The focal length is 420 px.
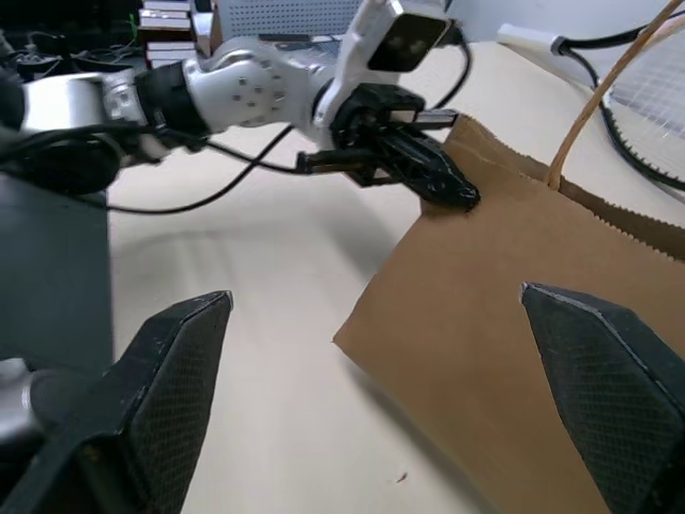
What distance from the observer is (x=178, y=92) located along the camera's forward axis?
29.5cm

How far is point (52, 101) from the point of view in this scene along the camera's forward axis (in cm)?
27.8

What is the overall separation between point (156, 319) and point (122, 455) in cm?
2.7

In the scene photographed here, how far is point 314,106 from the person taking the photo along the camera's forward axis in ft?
0.98

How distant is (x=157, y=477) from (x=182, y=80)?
29.2 cm

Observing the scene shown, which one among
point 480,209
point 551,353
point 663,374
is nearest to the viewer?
point 663,374

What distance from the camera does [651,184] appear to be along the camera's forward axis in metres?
0.52

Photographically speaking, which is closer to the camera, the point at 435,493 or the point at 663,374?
the point at 663,374

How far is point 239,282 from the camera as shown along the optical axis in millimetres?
348

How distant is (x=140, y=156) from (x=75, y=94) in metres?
0.06

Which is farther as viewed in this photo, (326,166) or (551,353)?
(326,166)

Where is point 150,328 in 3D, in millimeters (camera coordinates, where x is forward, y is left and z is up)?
(75, 33, -13)

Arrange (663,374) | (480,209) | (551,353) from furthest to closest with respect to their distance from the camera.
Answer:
(480,209), (551,353), (663,374)

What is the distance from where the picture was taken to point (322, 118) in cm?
28.6

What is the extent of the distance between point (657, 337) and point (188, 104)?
0.999 ft

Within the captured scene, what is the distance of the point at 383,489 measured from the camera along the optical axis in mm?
247

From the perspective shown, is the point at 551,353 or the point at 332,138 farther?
the point at 332,138

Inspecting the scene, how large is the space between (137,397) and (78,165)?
0.29 metres

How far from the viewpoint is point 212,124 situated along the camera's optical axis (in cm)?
31.3

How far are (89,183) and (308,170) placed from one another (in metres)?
0.17

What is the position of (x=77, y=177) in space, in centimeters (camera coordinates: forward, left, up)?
(29.8, 18.4, 5.7)

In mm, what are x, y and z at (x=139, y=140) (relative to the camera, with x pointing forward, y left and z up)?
(305, 143, 84)

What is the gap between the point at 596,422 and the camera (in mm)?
75
